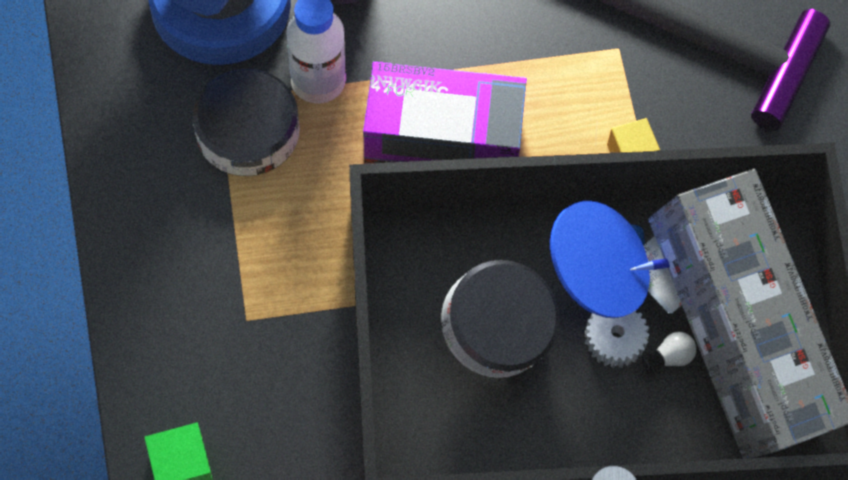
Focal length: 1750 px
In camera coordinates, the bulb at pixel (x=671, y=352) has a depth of 4.4 ft.
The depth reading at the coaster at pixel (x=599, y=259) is 4.4 ft.
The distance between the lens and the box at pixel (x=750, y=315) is 4.2 ft.
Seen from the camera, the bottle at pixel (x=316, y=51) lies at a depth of 4.6 ft.
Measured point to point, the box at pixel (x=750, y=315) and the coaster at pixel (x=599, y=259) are 0.4 ft apart.
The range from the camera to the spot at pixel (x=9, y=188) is 7.7 ft.
